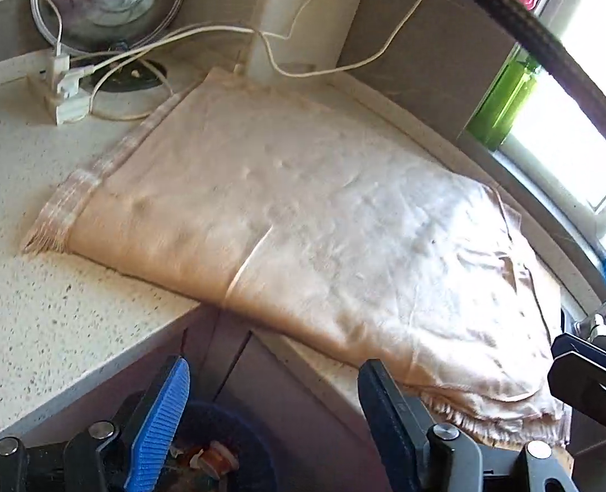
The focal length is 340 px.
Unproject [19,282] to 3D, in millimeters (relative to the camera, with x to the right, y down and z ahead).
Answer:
(-231, 24, 208)

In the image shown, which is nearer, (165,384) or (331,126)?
(165,384)

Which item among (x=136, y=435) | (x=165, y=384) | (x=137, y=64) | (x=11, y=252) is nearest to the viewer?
(x=136, y=435)

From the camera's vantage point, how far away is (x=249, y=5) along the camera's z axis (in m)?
0.480

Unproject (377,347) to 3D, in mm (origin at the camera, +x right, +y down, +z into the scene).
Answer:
(62, 80, 263)

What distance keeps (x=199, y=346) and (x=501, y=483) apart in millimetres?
408

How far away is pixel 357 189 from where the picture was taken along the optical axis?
1.454 ft

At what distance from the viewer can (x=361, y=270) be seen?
33.5cm

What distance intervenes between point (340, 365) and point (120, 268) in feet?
0.654

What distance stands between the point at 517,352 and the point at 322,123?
44.5cm

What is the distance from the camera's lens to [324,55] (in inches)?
26.79

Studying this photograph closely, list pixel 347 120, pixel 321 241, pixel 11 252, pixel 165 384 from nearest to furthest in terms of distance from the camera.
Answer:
pixel 165 384, pixel 11 252, pixel 321 241, pixel 347 120

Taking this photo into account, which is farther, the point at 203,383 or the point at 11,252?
the point at 203,383

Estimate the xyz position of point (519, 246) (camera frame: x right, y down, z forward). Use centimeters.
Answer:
(39.4, -0.8, 53.1)

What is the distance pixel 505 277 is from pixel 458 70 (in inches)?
17.26

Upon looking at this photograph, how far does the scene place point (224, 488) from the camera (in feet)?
1.628

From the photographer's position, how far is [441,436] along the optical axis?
0.073 m

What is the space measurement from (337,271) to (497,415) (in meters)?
0.219

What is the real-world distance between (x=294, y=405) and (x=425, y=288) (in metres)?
0.198

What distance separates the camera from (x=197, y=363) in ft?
1.529

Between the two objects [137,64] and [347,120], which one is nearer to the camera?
[137,64]

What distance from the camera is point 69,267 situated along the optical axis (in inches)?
9.31

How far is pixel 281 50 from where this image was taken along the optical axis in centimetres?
57.2
